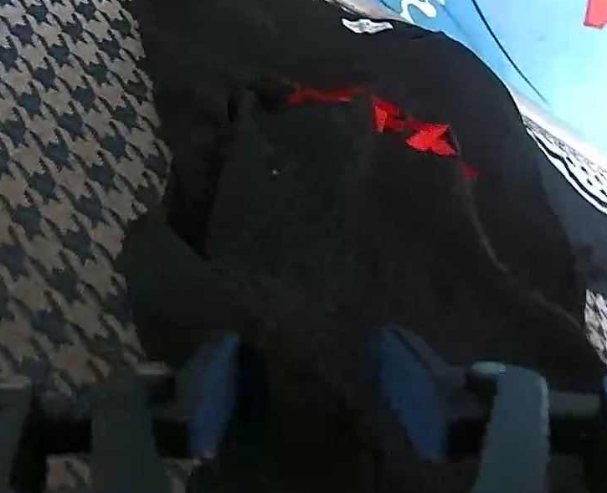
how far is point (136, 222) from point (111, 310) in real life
1.8 inches

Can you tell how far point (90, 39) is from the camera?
13.2 inches

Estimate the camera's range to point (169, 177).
11.8 inches

